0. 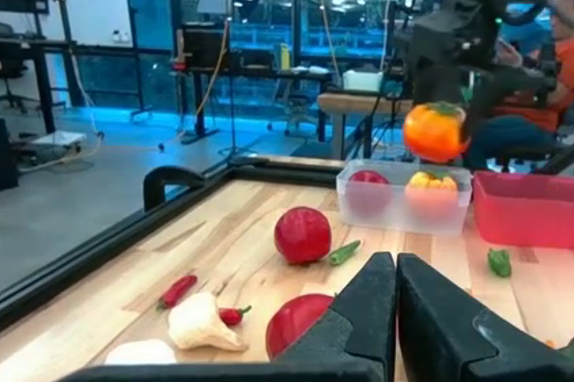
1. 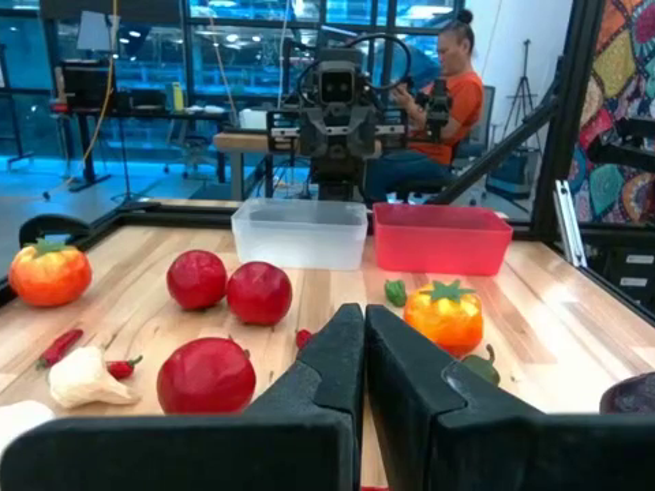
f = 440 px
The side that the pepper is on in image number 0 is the left.
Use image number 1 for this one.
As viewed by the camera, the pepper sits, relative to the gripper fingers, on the left.
